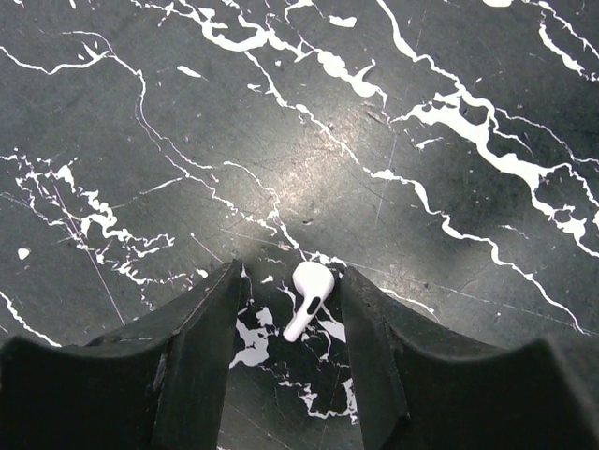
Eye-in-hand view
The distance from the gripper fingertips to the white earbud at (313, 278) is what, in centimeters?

Measured at the fingertips, my distance to the white earbud at (313, 278) is 1.2 cm.

